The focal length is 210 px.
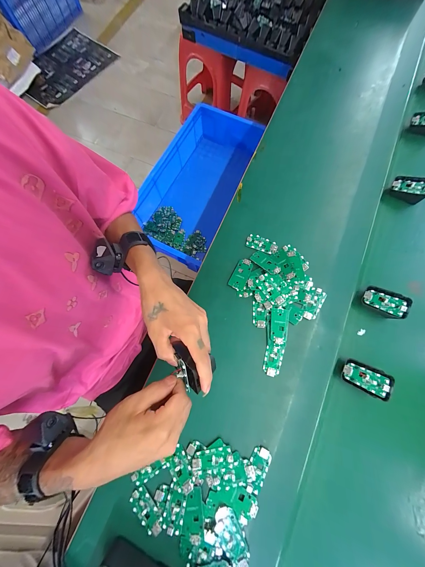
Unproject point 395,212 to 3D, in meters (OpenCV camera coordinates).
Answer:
(0.408, -0.158, 0.466)

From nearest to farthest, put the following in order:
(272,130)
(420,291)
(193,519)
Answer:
1. (193,519)
2. (420,291)
3. (272,130)

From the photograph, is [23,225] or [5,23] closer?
[23,225]

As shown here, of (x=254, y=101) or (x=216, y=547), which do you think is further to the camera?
(x=254, y=101)

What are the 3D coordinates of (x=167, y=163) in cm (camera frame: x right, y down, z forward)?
(-18.0, -47.5, 82.8)

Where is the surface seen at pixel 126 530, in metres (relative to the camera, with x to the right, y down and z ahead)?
(-0.136, 0.390, 0.330)

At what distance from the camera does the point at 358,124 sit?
20.72 inches

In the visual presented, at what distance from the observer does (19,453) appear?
26.8 centimetres

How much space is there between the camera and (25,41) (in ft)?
4.523

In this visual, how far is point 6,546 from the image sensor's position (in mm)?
534

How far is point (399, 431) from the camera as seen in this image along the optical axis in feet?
1.667

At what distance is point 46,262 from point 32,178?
86 millimetres

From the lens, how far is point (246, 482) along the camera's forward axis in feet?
1.077

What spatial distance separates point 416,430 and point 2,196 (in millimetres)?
863

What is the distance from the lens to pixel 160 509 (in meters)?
0.328

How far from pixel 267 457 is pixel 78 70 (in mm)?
2618

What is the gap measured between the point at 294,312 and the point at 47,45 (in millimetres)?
2877

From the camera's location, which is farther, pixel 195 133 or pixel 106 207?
pixel 195 133

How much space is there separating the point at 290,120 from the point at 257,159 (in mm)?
136

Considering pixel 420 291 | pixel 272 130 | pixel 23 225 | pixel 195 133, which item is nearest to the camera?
pixel 23 225

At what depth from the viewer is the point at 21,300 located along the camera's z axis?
0.212 metres

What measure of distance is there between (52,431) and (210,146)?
1.178 meters

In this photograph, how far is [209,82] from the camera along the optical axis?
1433mm
